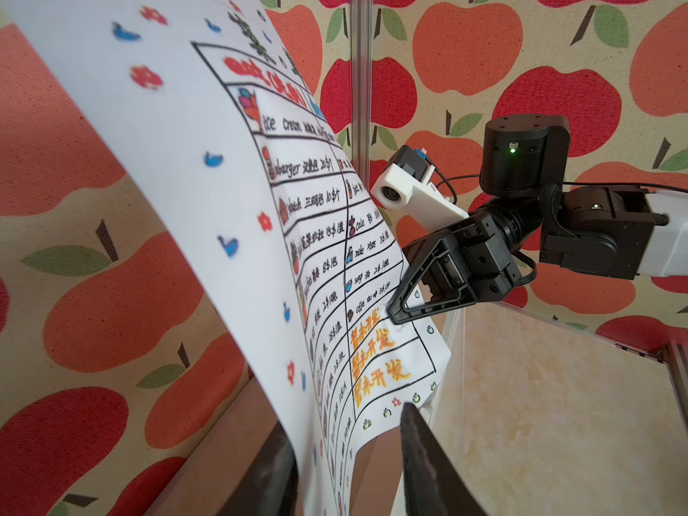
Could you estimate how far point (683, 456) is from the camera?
0.45 metres

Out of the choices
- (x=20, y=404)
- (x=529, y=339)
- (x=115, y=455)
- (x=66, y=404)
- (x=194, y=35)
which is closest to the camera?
(x=194, y=35)

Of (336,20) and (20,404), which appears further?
(336,20)

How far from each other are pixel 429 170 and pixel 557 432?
51.0 cm

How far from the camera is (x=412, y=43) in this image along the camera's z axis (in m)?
0.55

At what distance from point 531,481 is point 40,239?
0.68 m

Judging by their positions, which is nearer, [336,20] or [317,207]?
[317,207]

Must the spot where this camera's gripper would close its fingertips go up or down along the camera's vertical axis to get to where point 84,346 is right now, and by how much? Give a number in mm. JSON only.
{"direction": "down", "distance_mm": 43}

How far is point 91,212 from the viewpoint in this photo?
303 mm

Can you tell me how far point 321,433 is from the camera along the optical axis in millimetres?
106

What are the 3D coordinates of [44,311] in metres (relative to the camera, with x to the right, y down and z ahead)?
(-0.292, 0.049, 0.291)

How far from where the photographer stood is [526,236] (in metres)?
0.27

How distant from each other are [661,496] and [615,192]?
0.48 metres

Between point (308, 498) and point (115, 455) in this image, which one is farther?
point (115, 455)

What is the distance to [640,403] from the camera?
50.9 cm

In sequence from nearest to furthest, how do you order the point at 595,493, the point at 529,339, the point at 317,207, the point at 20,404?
1. the point at 317,207
2. the point at 20,404
3. the point at 595,493
4. the point at 529,339

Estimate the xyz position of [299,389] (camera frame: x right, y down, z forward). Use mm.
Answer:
(-12, 34, 80)

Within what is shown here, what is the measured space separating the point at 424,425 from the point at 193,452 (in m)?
0.56

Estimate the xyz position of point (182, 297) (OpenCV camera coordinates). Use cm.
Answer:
(-22.9, 5.3, 41.9)

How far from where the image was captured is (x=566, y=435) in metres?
0.48

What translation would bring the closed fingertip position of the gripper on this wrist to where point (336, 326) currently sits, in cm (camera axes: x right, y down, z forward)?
(-0.7, -1.2, 7.2)

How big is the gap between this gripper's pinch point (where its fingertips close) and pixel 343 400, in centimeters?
8.9

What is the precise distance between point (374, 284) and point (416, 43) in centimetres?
54.2

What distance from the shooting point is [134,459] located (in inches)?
16.40

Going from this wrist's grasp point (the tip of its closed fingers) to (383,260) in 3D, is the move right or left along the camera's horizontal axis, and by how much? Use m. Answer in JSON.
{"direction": "right", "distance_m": 0.024}

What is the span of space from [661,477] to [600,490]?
0.10 metres

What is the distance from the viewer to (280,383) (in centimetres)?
7.1
